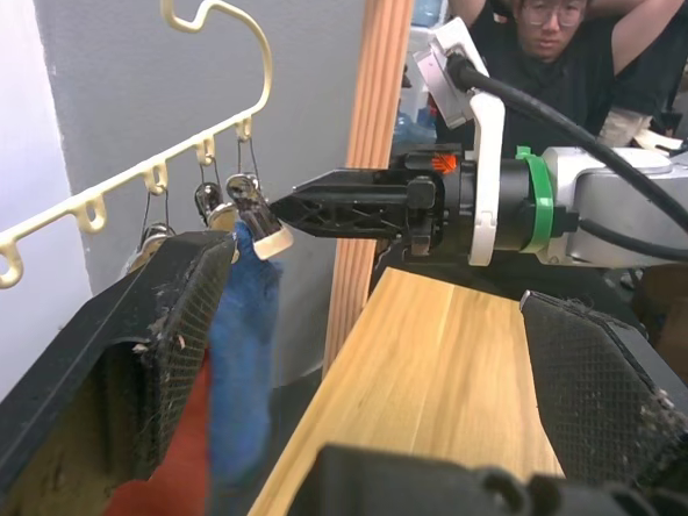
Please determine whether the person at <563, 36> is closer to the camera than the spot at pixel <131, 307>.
no
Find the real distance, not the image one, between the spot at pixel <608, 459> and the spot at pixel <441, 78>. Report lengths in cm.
19.0 cm
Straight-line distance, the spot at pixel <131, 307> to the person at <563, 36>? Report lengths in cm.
108.2 cm
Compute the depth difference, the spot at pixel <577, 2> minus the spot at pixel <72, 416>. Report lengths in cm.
84.4 cm
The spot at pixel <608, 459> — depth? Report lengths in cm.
7.2 cm
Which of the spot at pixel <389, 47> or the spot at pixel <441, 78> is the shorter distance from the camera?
the spot at pixel <441, 78>
